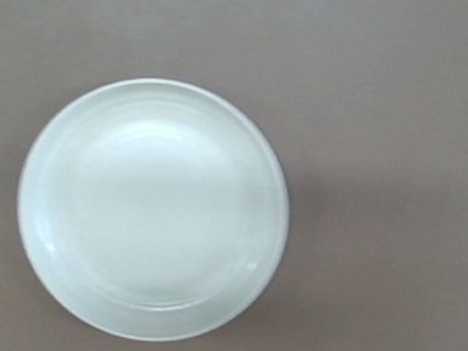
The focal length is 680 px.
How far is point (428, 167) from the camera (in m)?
0.503
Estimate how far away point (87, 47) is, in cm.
49.1
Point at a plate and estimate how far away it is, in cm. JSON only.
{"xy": [152, 186], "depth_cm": 51.1}
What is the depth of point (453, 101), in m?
0.490
